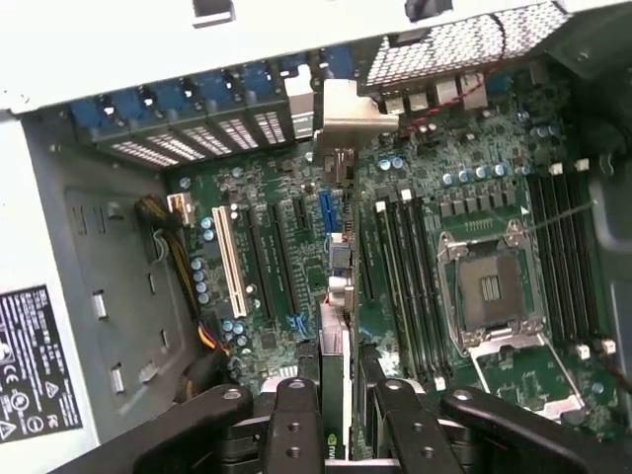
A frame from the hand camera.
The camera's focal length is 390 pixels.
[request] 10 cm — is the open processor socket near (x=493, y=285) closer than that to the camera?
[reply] No.
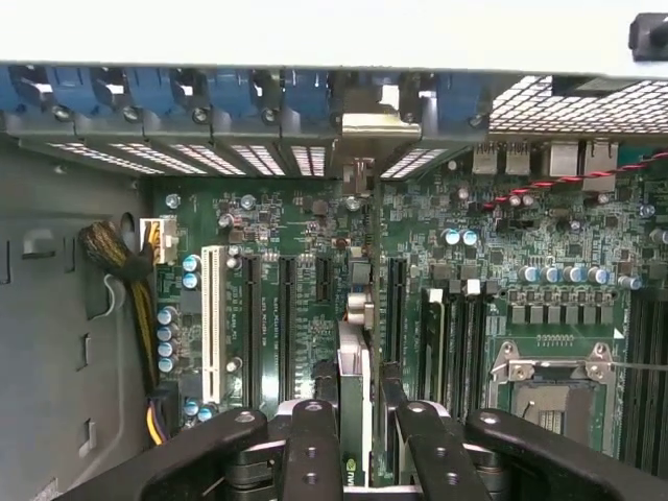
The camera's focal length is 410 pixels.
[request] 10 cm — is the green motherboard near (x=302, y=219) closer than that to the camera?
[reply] No.
